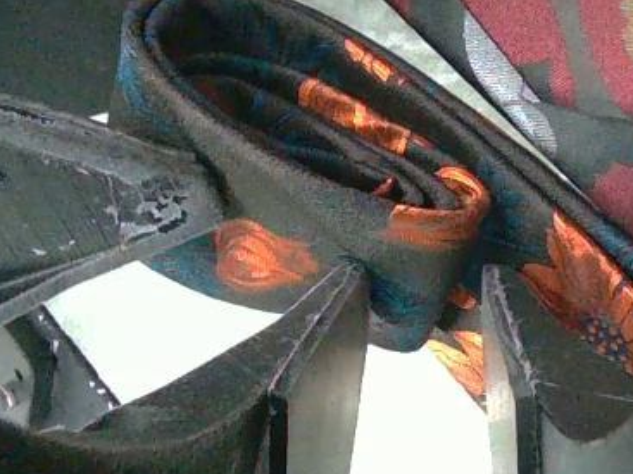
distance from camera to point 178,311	25 centimeters
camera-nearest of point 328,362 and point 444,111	Point 328,362
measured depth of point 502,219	14 centimeters
